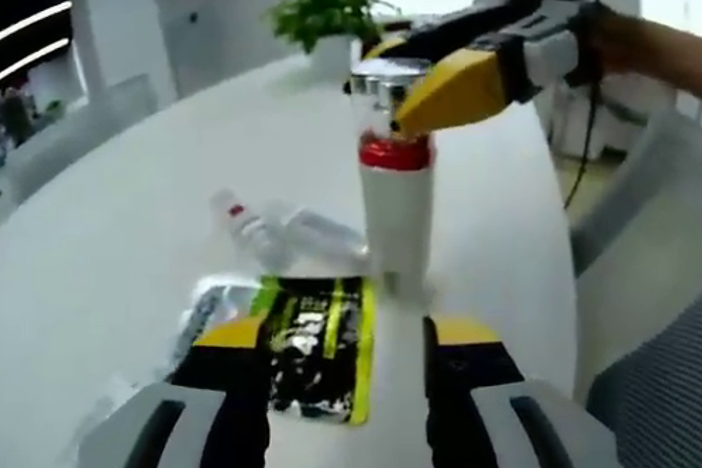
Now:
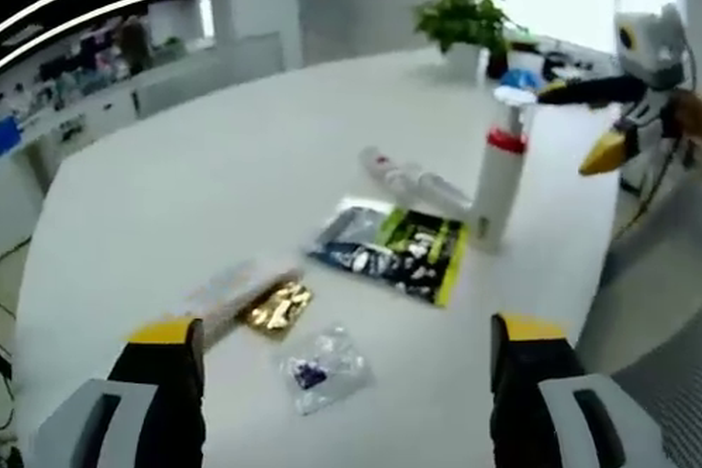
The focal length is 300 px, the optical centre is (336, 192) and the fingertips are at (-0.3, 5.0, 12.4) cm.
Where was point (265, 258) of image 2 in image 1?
[123, 385]
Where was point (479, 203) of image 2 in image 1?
[379, 245]
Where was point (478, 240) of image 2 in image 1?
[390, 297]
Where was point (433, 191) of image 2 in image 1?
[310, 237]
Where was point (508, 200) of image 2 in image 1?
[422, 227]
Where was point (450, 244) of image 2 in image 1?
[351, 317]
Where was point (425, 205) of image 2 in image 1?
[304, 262]
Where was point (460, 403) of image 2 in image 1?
out of view
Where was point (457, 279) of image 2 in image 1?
[373, 371]
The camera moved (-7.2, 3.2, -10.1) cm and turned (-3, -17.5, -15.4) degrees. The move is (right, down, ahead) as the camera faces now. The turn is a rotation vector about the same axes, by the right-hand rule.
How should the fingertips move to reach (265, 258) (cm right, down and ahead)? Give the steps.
In image 1: (123, 385)
Lens distortion: too large to triangulate
Depth by eye ≈ 30.1 cm
Right of the camera ≈ -7.4 cm
Down from the camera ≈ 6.9 cm
From the fingertips = (right, down, depth) - fingertips = (-7.4, 6.9, 30.1) - (-0.3, 5.0, 12.4) = (-7.1, 1.9, 17.7) cm
If I closed now, would that point be between the fingertips? no
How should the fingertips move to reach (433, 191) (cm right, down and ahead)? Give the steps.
In image 1: (310, 237)
Lens distortion: too large to triangulate
Depth by eye ≈ 34.6 cm
Right of the camera ≈ 11.6 cm
Down from the camera ≈ -0.2 cm
From the fingertips = (right, down, depth) - fingertips = (11.6, -0.2, 34.6) - (-0.3, 5.0, 12.4) = (11.9, -5.2, 22.2) cm
If I closed now, would that point be between the fingertips? no
